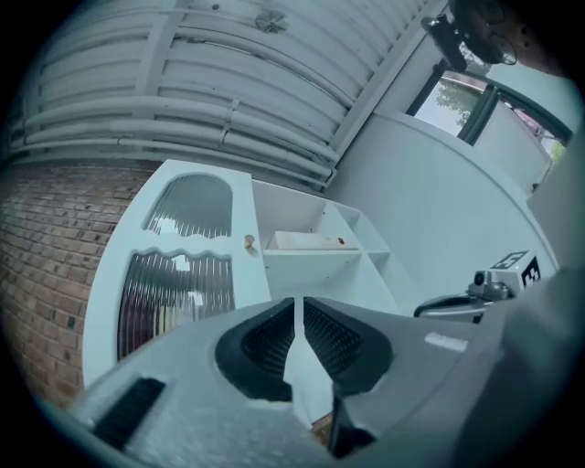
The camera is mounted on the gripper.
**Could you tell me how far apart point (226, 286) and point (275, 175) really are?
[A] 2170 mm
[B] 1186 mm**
B

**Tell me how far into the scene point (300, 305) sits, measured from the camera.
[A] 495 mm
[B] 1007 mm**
A

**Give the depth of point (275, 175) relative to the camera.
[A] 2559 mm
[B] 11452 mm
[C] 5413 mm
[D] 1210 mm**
D

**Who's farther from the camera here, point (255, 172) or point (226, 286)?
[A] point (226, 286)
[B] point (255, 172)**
B

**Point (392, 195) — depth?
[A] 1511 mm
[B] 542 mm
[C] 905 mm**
C

